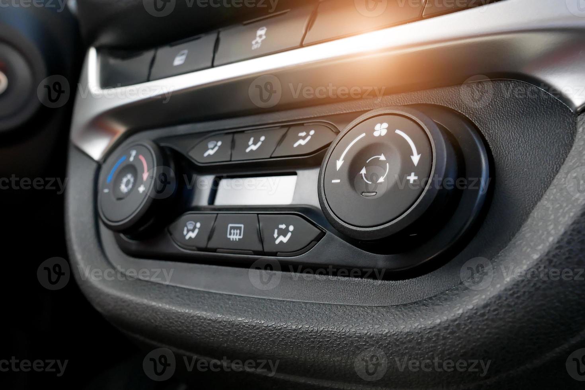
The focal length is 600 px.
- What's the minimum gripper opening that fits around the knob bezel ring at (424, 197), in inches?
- 2.1 inches
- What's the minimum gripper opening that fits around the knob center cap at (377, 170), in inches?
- 1.9 inches
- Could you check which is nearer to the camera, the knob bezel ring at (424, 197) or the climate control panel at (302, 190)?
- The knob bezel ring
